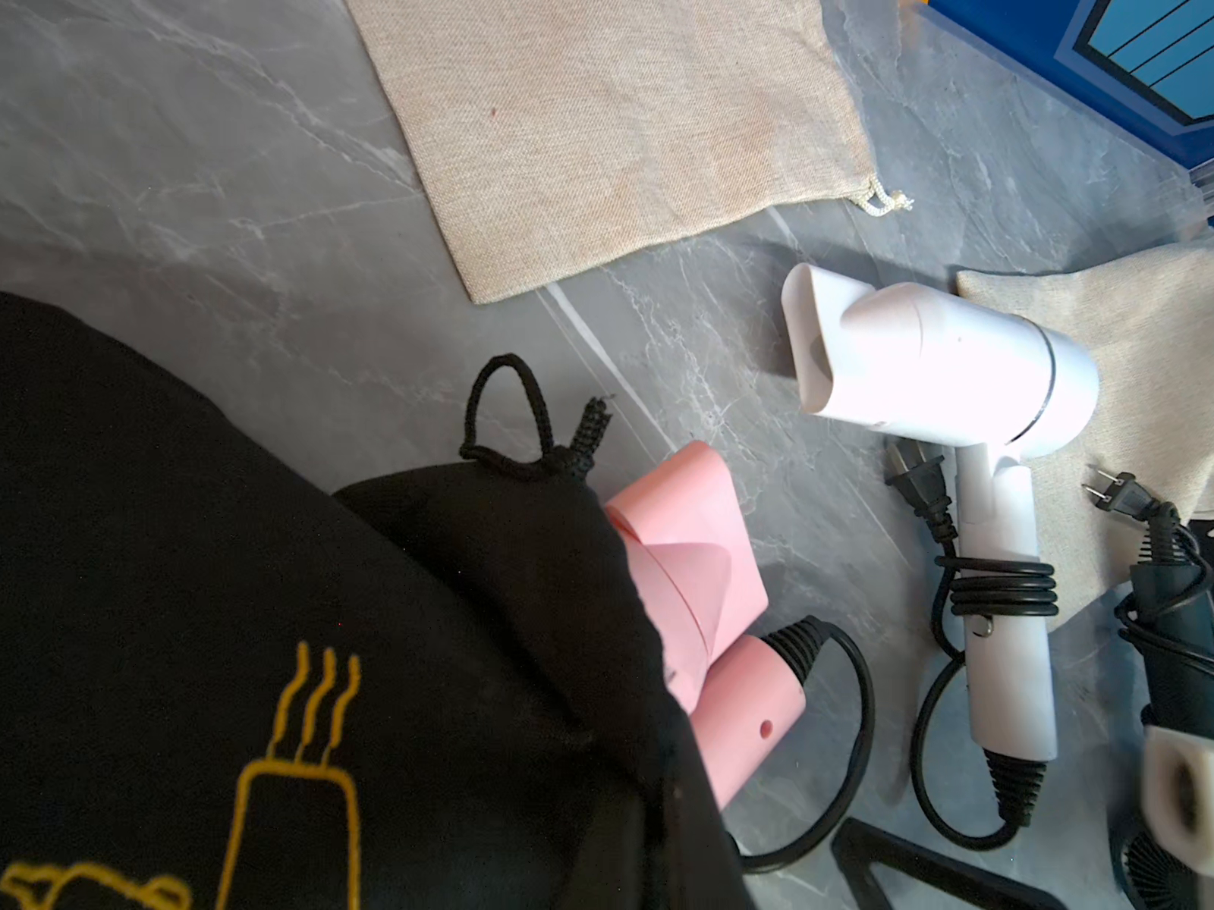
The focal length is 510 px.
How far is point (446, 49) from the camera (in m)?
0.200
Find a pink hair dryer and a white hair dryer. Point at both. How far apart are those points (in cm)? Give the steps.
Pink hair dryer: pixel (734, 684), depth ≈ 17.7 cm
White hair dryer: pixel (916, 365), depth ≈ 21.2 cm
Gap across the image ≈ 13.6 cm
Depth gap = 21.2 - 17.7 = 3.5 cm
Distance = √(gap across the image² + depth gap²) = √(13.6² + 3.5²) = 14.0 cm
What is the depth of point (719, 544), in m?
0.167
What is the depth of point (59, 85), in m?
0.152
